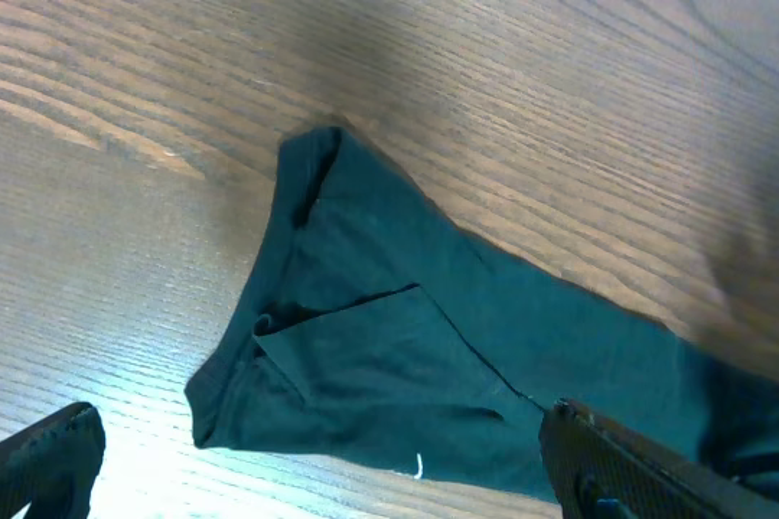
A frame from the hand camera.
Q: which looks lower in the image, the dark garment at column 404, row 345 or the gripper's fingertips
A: In the image, the gripper's fingertips appear lower than the dark garment at column 404, row 345.
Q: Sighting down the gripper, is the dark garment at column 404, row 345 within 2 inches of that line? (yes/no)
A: no
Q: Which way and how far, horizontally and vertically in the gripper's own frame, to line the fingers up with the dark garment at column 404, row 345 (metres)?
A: You'd move 0.050 metres right and 0.104 metres down.
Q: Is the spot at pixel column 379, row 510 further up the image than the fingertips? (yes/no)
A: No.
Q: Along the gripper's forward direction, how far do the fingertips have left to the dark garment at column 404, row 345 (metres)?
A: About 0.168 metres along the axis.
